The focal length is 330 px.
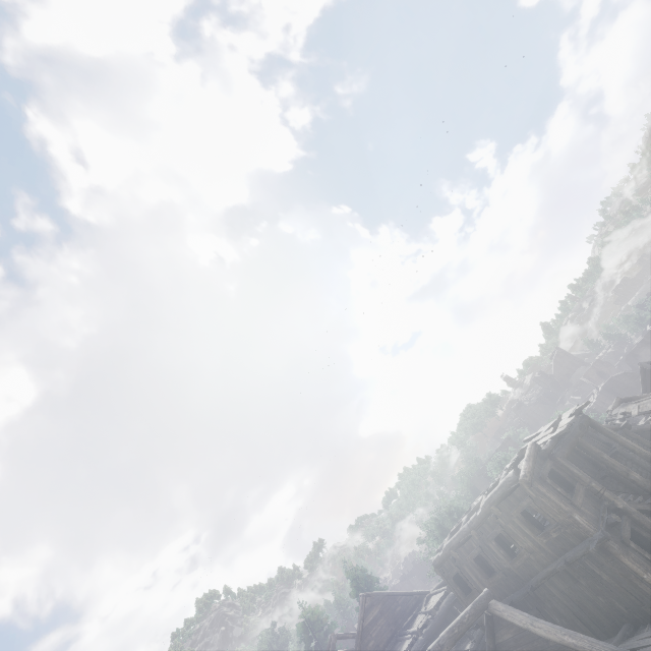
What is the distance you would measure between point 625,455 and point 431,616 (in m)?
16.0

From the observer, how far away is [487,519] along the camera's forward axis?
48.1ft

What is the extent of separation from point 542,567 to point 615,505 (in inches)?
149

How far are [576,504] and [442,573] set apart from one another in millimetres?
8957

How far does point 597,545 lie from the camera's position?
1115 centimetres

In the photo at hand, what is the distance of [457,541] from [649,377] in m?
29.6

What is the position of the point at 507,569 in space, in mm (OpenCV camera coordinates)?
(8027, 10770, 14391)

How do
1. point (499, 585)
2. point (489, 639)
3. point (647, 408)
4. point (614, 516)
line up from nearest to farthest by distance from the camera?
point (614, 516) < point (489, 639) < point (499, 585) < point (647, 408)

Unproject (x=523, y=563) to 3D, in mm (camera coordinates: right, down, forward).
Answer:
(8315, 9982, 13680)

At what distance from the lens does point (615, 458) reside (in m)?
17.6

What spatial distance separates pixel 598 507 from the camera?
12508 mm

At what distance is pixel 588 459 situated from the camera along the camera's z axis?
56.3 feet

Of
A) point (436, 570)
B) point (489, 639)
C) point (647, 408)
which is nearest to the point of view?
point (489, 639)

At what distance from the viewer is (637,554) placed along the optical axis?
11117 mm

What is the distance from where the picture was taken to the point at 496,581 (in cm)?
1490

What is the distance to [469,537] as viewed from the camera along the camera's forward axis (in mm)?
15695

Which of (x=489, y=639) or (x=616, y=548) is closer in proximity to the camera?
(x=616, y=548)

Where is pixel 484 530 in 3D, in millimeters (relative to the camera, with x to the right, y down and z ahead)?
(7302, 9401, 14930)

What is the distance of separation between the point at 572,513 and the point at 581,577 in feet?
8.12

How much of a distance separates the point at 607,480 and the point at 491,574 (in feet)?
24.5

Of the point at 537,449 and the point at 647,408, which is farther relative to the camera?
the point at 647,408

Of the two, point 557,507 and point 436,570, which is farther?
point 436,570

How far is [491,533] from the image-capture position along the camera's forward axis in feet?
47.8
